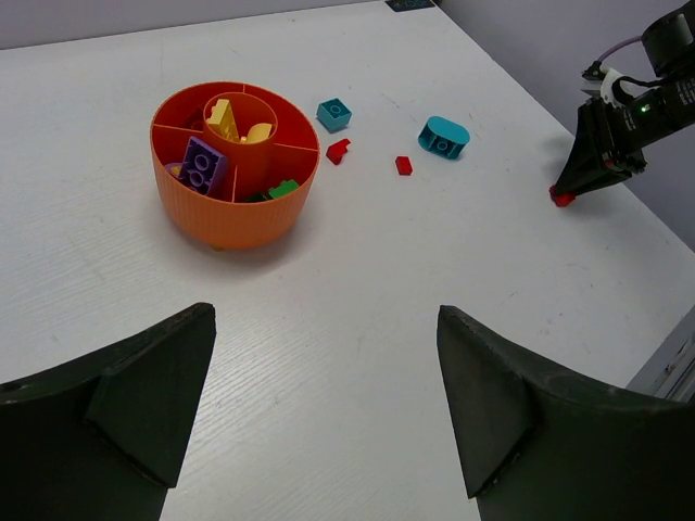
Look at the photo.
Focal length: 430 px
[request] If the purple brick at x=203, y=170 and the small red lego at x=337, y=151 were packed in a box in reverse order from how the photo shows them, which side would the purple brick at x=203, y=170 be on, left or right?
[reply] Right
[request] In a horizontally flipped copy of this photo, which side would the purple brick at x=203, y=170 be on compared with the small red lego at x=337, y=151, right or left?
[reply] Right
